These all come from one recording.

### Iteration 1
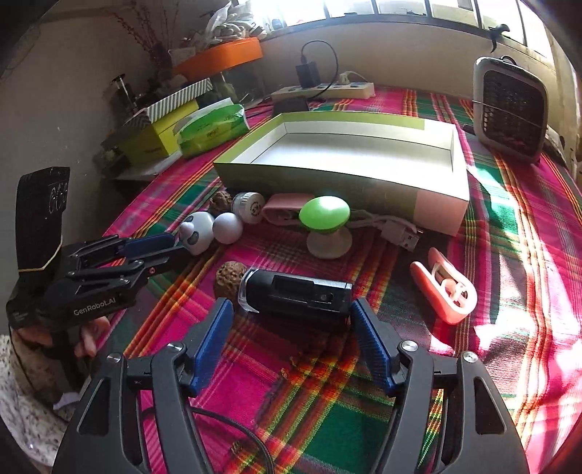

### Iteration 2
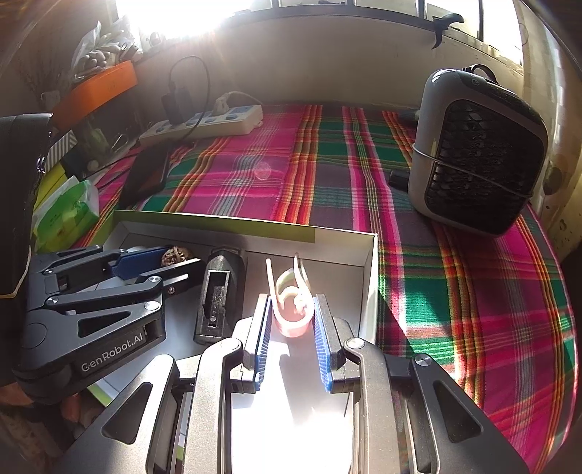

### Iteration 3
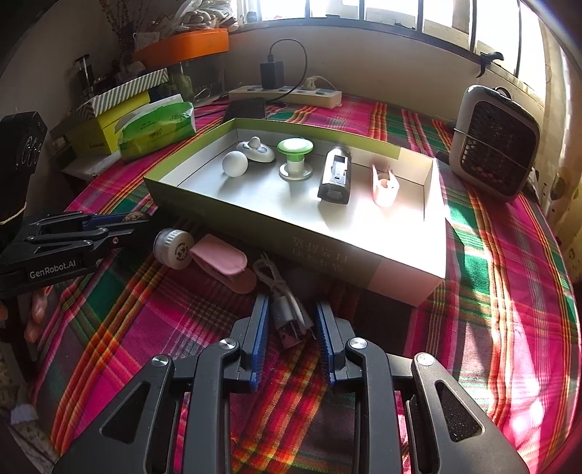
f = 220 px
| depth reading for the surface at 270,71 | 377 millimeters. |
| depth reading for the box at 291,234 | 127 millimeters. |
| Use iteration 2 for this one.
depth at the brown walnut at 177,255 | 150 millimeters. |
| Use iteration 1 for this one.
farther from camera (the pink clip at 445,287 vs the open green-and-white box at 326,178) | The open green-and-white box. |
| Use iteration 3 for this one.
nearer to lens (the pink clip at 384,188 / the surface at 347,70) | The pink clip at 384,188. |
